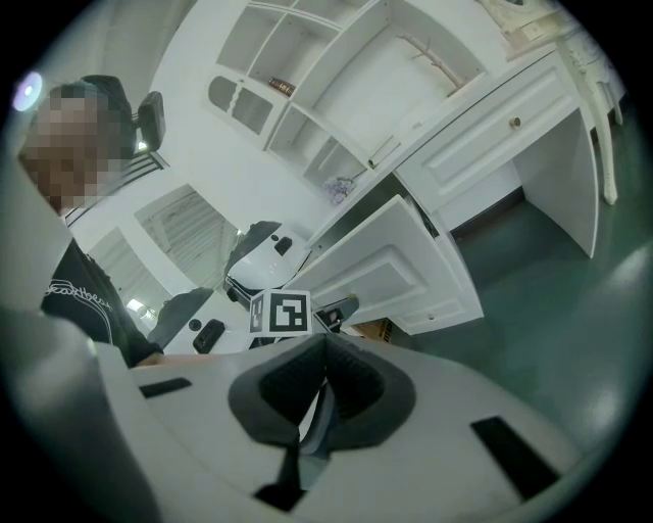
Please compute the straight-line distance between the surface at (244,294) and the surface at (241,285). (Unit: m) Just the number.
0.044
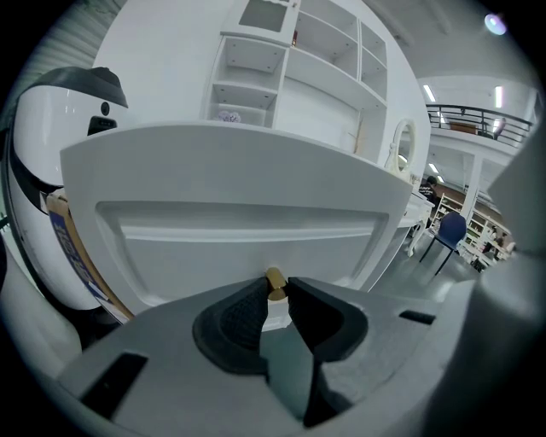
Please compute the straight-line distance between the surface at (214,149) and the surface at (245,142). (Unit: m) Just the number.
0.019
